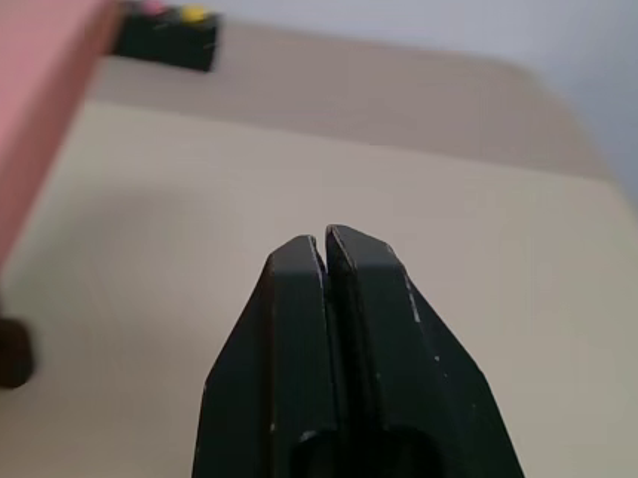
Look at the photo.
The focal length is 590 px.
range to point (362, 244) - 3.3in.
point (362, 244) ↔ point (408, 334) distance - 0.8in.
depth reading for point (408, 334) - 2.7in.
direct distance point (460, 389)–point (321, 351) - 0.6in.
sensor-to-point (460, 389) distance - 2.6in.
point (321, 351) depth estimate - 2.6in.
